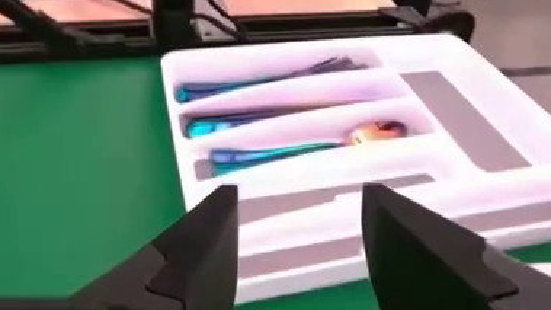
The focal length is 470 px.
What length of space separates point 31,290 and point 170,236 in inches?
13.05

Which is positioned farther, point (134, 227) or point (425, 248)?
point (134, 227)

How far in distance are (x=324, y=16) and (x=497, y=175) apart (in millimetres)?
371

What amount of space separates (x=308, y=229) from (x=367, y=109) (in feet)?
0.52

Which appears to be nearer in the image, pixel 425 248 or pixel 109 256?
pixel 425 248

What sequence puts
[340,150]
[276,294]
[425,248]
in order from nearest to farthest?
[425,248]
[276,294]
[340,150]

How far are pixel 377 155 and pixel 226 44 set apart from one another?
281mm

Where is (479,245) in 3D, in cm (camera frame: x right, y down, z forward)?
(3.3, 1.4, 7.9)

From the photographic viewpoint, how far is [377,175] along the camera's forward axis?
0.46 meters

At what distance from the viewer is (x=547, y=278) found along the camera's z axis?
0.07 meters

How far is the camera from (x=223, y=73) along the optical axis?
21.27 inches

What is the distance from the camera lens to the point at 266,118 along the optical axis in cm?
50.5

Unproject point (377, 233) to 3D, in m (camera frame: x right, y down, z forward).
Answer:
(0.020, 0.015, 0.095)

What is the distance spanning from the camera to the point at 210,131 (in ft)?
1.57

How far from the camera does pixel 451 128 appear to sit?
0.54 m

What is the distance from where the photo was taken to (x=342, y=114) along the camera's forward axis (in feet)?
1.59

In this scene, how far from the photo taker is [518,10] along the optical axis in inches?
112.73

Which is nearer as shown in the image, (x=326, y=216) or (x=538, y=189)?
(x=326, y=216)

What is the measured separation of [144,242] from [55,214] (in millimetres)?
84

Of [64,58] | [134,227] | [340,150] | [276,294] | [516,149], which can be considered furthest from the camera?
[64,58]

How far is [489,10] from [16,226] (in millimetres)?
3009

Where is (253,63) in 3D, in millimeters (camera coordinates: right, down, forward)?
(-26, -107, 541)

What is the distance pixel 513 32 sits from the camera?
8.681 ft
